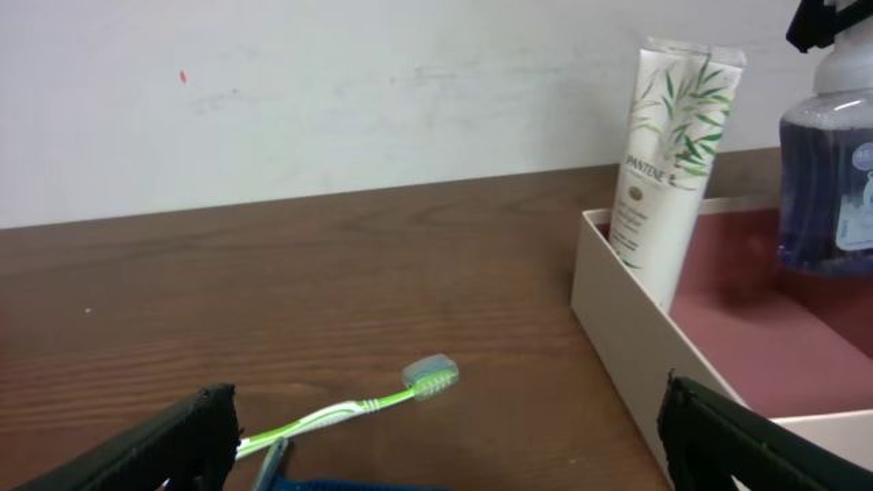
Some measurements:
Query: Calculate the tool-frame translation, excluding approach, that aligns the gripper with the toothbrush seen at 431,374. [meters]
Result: Left by 0.006 meters and down by 0.149 meters
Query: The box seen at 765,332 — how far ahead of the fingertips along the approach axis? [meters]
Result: ~0.210 meters
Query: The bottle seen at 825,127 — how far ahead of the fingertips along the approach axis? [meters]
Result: ~0.182 meters
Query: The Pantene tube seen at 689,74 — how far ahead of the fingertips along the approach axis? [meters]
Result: ~0.184 meters
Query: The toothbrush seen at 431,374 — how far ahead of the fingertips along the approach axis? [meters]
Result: ~0.174 meters
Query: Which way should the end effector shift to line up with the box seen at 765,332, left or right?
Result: Right
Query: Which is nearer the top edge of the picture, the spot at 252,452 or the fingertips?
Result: The fingertips
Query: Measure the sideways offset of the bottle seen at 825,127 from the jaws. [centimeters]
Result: Right by 21.8 centimeters
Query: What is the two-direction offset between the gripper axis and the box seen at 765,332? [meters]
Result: Right by 0.256 meters and down by 0.140 meters
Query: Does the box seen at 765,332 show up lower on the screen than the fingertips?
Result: No
